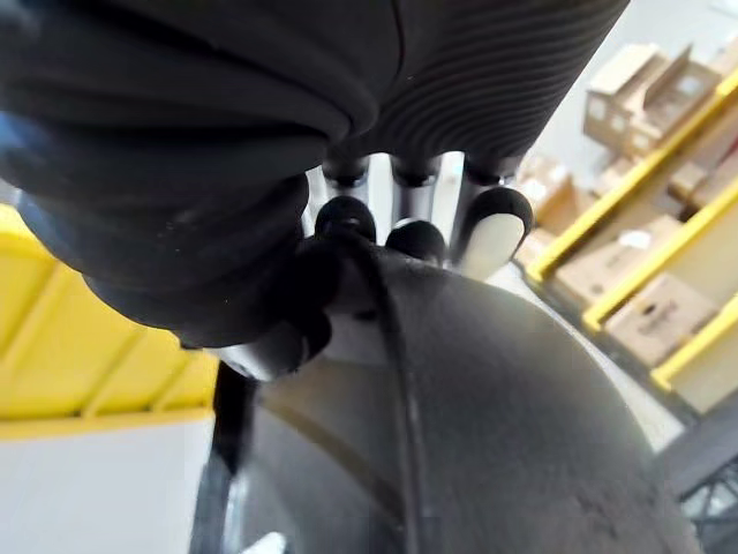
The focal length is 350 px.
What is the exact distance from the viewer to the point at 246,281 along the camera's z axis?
73mm

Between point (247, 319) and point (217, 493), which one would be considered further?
point (217, 493)

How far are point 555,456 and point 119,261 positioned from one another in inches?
3.23

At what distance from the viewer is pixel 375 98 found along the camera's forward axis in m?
0.066

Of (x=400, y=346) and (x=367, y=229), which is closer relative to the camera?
(x=400, y=346)

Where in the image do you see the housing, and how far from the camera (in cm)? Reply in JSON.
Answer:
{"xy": [518, 440], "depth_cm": 6.0}

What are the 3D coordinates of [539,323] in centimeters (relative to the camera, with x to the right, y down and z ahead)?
(4.2, 0.8, 8.2)

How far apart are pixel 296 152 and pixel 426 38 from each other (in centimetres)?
2.9

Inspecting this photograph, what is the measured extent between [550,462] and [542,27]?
78 millimetres

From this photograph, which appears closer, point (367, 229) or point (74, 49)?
point (74, 49)

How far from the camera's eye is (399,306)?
0.066 metres

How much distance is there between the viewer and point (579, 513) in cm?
6.1

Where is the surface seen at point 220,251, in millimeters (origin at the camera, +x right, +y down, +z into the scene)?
(-26, -7, 65)

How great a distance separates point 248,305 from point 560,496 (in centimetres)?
6.9

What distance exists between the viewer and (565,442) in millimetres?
64

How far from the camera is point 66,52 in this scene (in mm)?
38

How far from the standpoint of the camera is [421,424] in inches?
2.12

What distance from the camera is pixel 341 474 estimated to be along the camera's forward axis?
0.257ft
